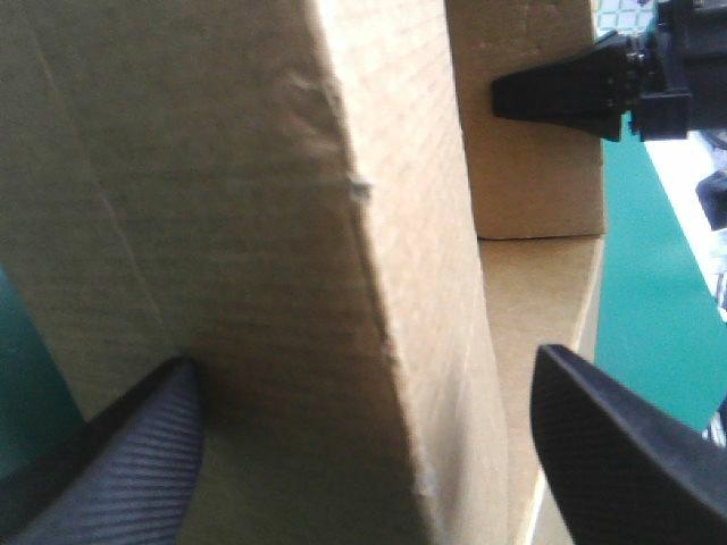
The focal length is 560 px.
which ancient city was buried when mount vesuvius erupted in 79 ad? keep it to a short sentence pompeii was buried by the eruption.
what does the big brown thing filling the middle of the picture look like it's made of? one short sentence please it looks like it's made of cardboard.
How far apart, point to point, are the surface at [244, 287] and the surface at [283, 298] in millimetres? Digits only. 8
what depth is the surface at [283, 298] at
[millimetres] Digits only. 98
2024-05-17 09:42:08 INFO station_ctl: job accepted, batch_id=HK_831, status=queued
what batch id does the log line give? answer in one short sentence the batch id is HK_831.
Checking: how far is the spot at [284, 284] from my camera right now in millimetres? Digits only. 96
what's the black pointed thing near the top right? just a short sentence it looks like the gripper of another robot arm.
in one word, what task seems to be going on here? folding
